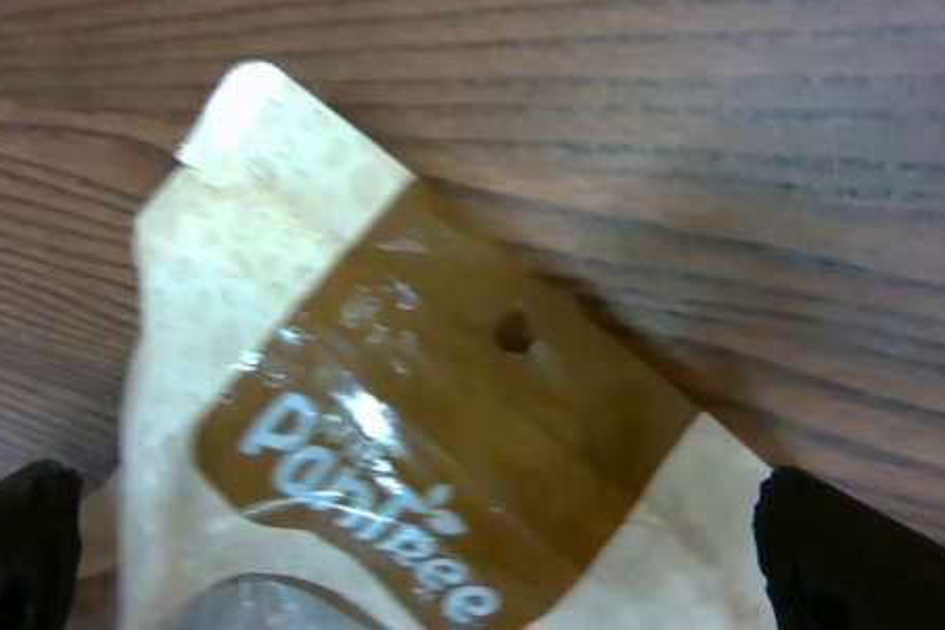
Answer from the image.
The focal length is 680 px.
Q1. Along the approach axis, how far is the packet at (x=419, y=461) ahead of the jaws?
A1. 0.020 m.

